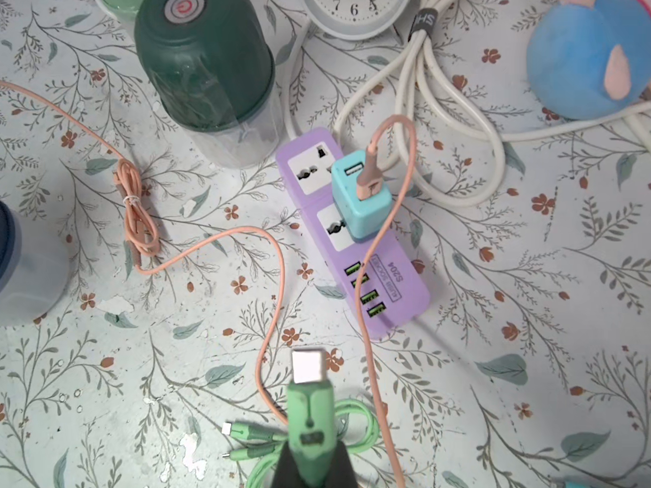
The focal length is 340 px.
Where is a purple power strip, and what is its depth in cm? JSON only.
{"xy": [393, 288], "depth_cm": 22.9}
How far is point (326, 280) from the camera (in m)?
0.267
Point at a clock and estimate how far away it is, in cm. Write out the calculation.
Location: (353, 8)
Opposite edges: (306, 9), (404, 9)
Apparent size = 404 - 306 = 98 px
Actual size ≈ 8.6 cm
Distance from the camera = focal length * actual size / apparent size = 340 * 8.6 / 98 = 29.8 cm
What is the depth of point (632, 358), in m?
0.228
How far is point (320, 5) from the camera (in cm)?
30.3
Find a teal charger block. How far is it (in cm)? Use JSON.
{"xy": [363, 213], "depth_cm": 19.9}
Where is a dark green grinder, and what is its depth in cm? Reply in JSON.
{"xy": [206, 60], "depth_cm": 20.4}
